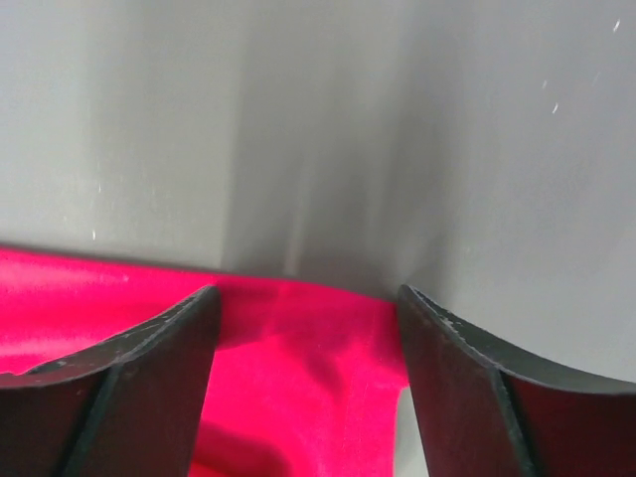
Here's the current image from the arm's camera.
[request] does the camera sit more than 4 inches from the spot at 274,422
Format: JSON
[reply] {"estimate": true}
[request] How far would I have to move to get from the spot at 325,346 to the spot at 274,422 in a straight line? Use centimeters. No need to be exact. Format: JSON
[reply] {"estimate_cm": 4}
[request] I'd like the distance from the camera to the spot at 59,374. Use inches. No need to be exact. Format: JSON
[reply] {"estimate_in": 3}
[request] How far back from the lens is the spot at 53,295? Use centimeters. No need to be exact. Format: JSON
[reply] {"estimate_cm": 15}
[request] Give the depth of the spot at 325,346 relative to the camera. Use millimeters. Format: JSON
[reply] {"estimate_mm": 153}
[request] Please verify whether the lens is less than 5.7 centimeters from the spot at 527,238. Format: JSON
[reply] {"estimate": false}
